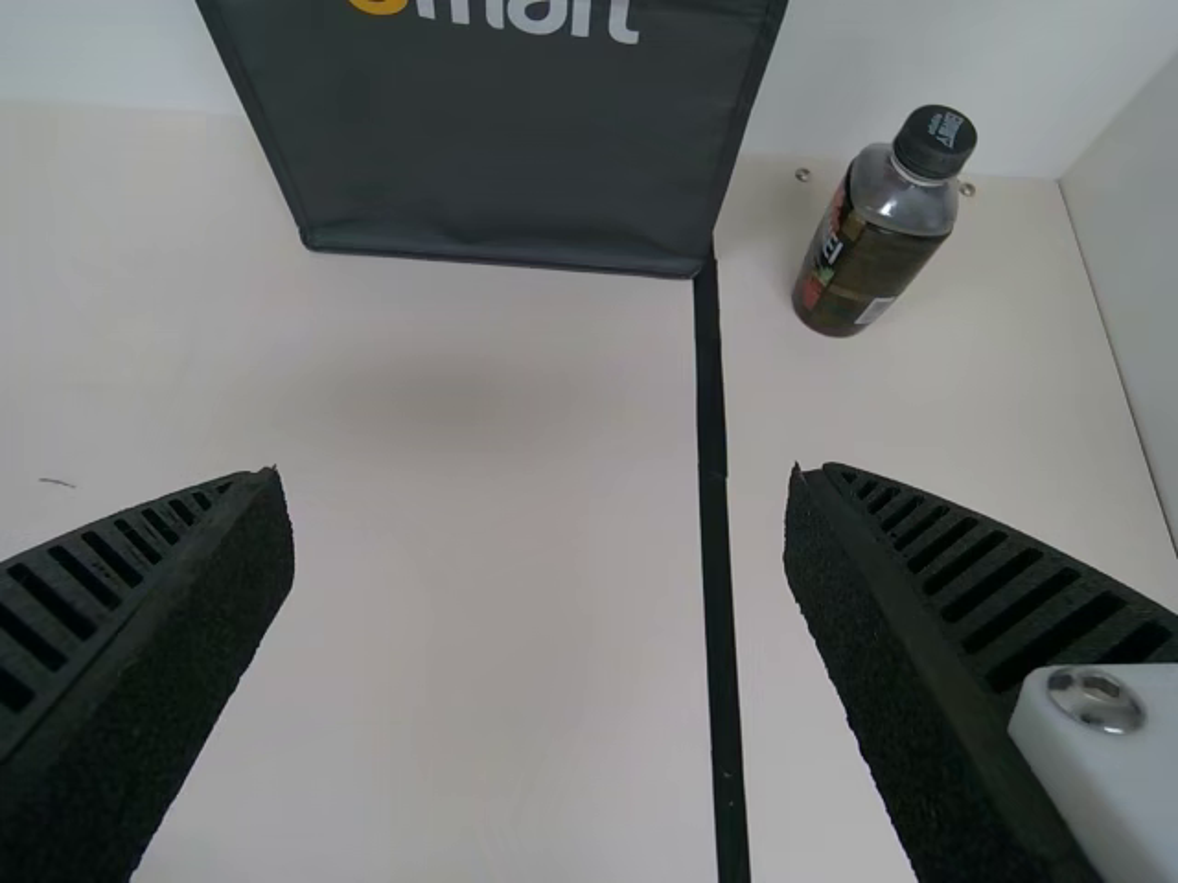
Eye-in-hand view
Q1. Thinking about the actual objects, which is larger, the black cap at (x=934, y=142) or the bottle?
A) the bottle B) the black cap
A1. A)

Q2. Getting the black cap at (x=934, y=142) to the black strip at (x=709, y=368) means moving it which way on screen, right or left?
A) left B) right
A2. A)

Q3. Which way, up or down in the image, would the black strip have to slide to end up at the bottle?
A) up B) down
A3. A)

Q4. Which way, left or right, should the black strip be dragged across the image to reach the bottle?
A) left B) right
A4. B)

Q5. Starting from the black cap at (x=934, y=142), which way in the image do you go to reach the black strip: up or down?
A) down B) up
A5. A)

